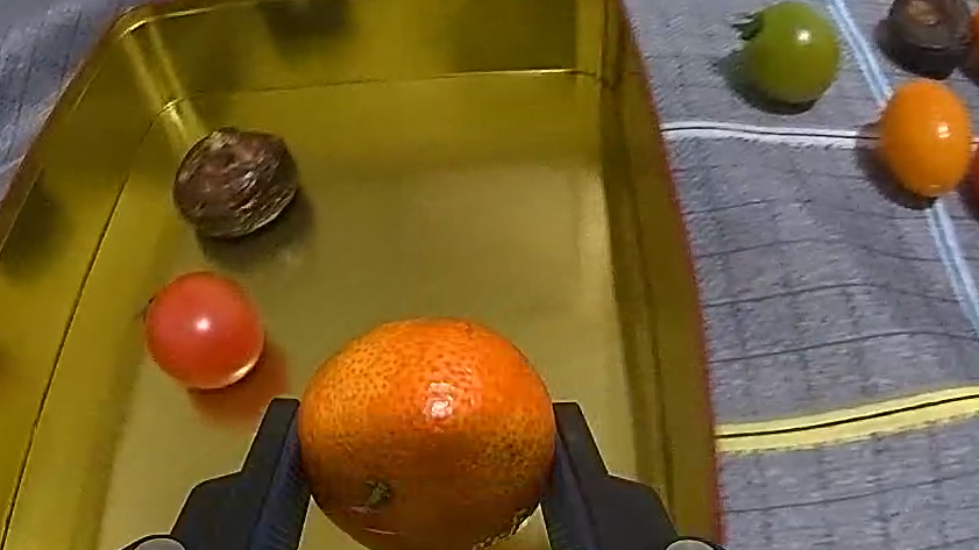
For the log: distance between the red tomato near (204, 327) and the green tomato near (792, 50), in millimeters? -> 202mm
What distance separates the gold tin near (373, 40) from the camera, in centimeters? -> 24.8cm
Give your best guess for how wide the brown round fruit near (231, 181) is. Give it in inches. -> 1.6in
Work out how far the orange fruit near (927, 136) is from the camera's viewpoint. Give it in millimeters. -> 180mm
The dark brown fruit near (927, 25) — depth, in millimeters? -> 224mm
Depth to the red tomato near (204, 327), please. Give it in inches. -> 6.9in
